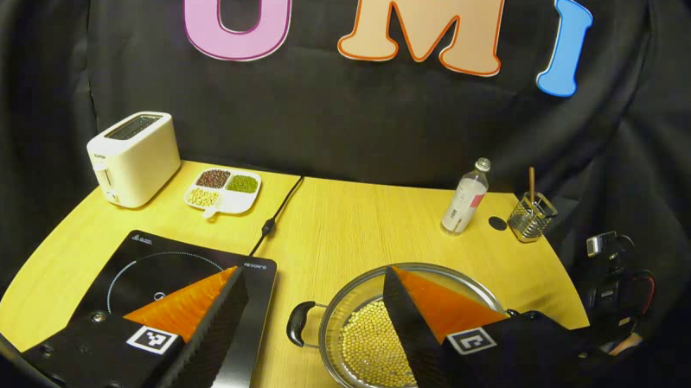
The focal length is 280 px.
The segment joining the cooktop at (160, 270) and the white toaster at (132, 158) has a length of 25.8 centimetres.
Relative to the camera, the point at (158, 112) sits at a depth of 53.7 centimetres.
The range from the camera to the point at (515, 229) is 55.9 centimetres.
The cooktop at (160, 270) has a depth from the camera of 32.3 centimetres.
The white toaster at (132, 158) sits 40.6 centimetres from the camera.
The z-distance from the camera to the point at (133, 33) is 40.4 centimetres.
